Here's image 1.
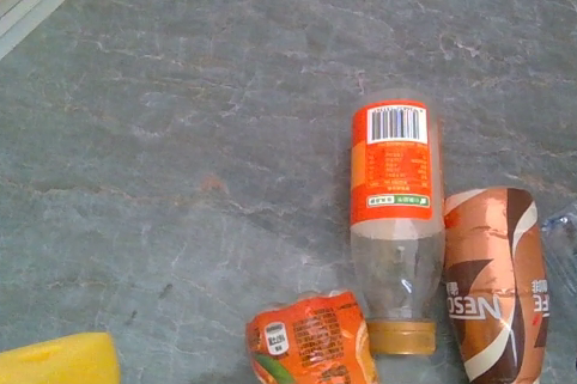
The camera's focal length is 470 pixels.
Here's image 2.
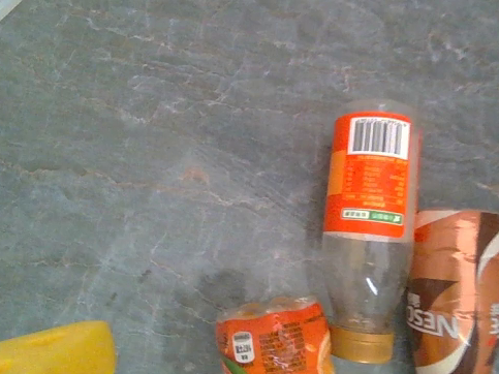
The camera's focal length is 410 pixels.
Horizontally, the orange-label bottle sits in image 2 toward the right.
